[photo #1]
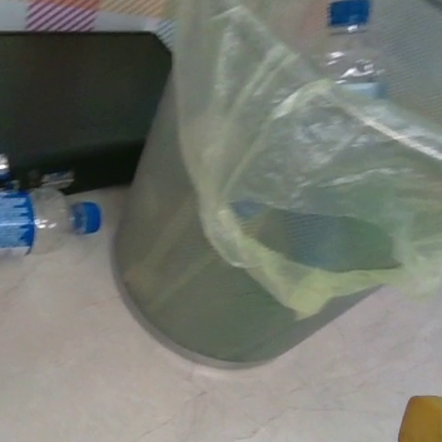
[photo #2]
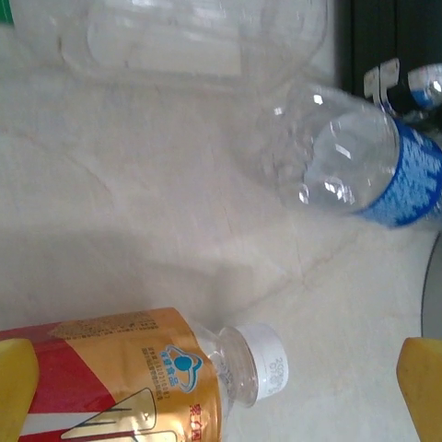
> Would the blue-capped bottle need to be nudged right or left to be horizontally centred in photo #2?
Left.
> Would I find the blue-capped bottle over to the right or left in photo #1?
Left.
